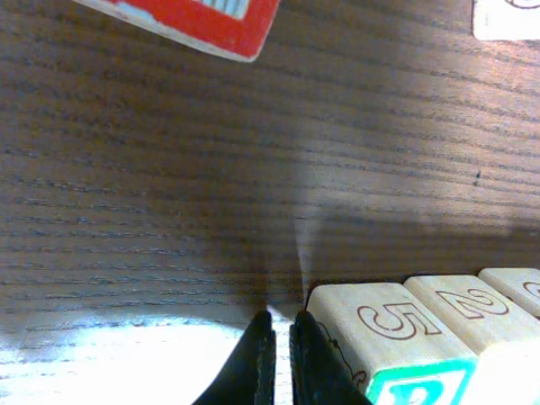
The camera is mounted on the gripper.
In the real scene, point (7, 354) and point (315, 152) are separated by 8.1 cm, point to point.
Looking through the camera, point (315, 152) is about 8.4 cm away.
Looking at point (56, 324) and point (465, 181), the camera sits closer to point (56, 324).
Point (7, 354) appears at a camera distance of 8.0 cm.
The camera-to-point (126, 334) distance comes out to 8.7 cm.
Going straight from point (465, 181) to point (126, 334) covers 9.8 cm.
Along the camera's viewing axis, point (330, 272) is 9.9 cm out.
